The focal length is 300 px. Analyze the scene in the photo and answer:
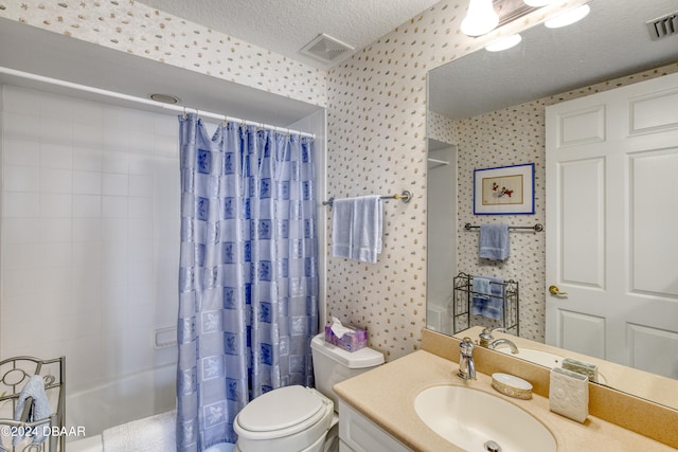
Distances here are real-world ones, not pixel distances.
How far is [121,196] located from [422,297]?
212 cm

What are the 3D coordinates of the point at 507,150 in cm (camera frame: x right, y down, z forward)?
(70, -31, 123)

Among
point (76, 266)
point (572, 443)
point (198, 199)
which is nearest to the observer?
point (572, 443)

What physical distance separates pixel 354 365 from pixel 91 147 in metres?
2.20

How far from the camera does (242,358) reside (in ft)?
5.74

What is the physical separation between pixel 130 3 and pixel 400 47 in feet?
4.35

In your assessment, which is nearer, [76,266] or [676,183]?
[676,183]

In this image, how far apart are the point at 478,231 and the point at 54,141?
8.38ft

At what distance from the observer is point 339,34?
1.66 m

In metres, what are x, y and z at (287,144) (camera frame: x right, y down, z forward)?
(-0.35, -0.56, 2.05)

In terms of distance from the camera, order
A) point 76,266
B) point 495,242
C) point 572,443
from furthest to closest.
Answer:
point 76,266 > point 495,242 > point 572,443

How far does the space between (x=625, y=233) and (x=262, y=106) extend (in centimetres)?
202

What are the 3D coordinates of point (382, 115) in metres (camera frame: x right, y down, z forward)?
(0.25, -0.62, 1.69)

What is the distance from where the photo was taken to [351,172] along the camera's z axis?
1892mm

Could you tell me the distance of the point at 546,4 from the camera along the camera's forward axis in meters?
1.08

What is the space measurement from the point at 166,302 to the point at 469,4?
2569 mm

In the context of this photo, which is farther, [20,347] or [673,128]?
[20,347]

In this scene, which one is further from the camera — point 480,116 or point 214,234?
point 214,234

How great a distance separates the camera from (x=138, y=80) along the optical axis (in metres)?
1.67

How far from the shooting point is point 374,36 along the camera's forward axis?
1.68m

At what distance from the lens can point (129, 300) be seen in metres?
2.14

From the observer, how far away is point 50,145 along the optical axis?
1888 millimetres

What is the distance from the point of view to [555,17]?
1072 mm
